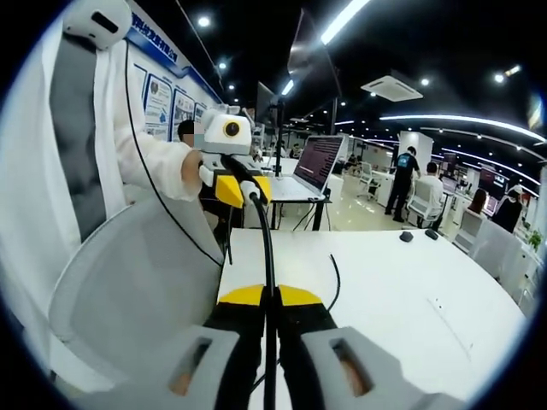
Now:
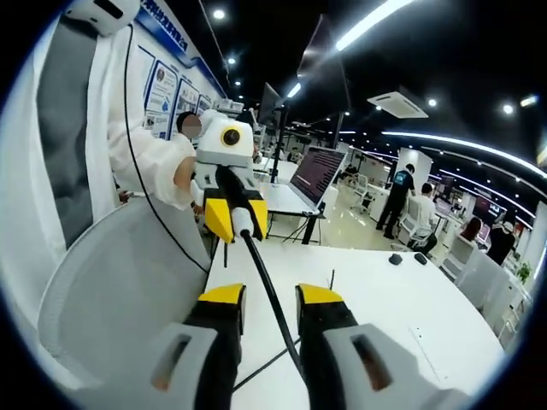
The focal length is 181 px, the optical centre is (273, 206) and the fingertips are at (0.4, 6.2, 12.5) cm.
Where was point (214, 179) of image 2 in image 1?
[221, 164]
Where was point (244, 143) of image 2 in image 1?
[243, 133]
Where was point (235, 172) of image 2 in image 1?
[237, 159]
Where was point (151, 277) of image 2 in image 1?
[166, 269]
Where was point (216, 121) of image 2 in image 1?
[217, 116]
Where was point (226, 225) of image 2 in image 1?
[237, 193]
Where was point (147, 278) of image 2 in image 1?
[161, 270]
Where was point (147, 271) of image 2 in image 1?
[161, 264]
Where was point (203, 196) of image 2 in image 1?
[213, 176]
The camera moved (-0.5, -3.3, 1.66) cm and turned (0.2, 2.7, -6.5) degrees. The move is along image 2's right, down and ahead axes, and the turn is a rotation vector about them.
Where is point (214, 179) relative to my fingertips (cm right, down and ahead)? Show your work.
Same point in image 1: (221, 164)
Lens distortion: too large to triangulate
Depth by eye ≈ 20.8 cm
Right of the camera ≈ -7.0 cm
Down from the camera ≈ -3.2 cm
Offset = (right, down, depth) - fingertips = (-7.0, -3.2, 20.8) - (0.4, 6.2, 12.5) = (-7.4, -9.4, 8.3) cm
Between the fingers? no
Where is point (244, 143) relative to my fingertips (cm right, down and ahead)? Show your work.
Same point in image 1: (243, 133)
Lens distortion: too large to triangulate
Depth by eye ≈ 23.4 cm
Right of the camera ≈ -4.0 cm
Down from the camera ≈ -8.6 cm
Offset = (right, down, depth) - fingertips = (-4.0, -8.6, 23.4) - (0.4, 6.2, 12.5) = (-4.4, -14.8, 10.9) cm
Between the fingers? no
